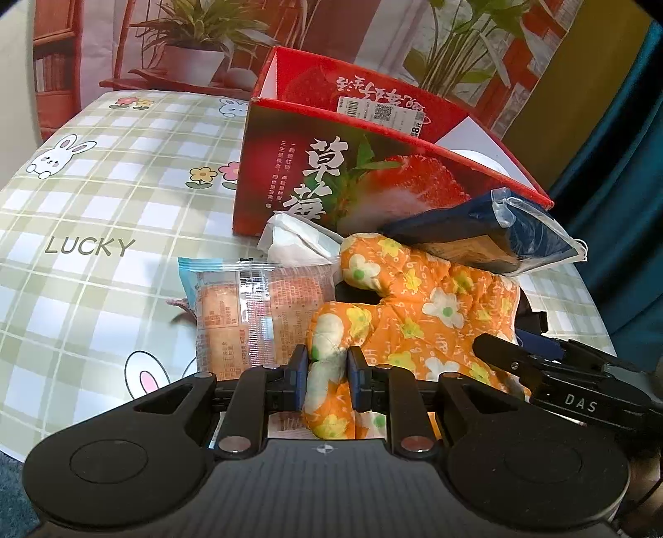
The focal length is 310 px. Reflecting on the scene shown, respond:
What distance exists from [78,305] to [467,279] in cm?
31.2

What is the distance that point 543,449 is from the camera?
0.05 meters

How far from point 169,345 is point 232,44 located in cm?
60.0

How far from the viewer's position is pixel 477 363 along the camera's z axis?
0.19 m

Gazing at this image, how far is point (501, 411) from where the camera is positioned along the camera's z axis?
2.81 inches

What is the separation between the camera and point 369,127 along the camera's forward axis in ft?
0.64

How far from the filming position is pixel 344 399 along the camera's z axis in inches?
5.35

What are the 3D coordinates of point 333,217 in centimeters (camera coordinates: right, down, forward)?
(0.7, -5.2, 26.0)

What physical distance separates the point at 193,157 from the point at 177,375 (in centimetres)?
26.0

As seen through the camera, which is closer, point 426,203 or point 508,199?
point 508,199

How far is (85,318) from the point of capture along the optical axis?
0.18 metres

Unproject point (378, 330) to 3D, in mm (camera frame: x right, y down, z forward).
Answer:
(31, 30, 179)

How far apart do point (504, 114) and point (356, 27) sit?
1.271ft

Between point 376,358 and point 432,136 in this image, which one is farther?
point 432,136

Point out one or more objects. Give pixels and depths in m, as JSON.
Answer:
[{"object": "orange oven mitt", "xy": [418, 306], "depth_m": 0.208}, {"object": "red box", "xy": [331, 181], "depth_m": 0.231}]

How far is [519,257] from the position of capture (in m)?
0.20

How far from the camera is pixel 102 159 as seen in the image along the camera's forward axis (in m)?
0.28

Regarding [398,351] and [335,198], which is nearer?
[398,351]
